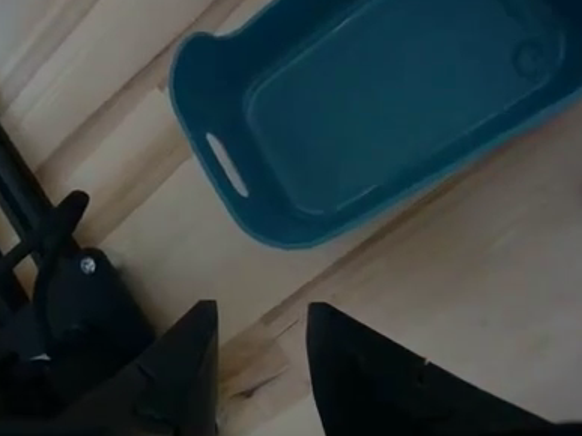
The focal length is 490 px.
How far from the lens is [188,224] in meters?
0.266

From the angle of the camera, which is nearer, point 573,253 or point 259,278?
point 573,253

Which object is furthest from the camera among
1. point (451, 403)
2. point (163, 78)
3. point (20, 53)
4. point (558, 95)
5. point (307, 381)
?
point (20, 53)

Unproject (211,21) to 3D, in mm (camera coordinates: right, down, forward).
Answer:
(-43, -105, 263)

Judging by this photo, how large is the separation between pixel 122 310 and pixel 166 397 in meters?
0.207

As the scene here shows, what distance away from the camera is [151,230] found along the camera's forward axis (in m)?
0.272

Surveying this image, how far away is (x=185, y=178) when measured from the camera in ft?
0.875

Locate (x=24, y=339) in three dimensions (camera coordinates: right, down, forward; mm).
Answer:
(-152, 69, 256)

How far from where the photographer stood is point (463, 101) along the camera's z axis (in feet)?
0.747

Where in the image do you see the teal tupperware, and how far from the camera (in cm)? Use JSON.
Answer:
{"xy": [396, 95], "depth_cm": 23.5}

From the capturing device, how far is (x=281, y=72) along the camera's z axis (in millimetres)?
248

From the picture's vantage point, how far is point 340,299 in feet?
0.805

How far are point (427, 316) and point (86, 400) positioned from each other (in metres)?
0.198

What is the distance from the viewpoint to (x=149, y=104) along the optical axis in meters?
0.273

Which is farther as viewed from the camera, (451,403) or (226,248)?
(226,248)

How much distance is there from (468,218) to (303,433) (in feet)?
0.438

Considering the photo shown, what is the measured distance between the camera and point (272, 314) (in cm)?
25.4

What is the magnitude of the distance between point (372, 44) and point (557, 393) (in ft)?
0.571
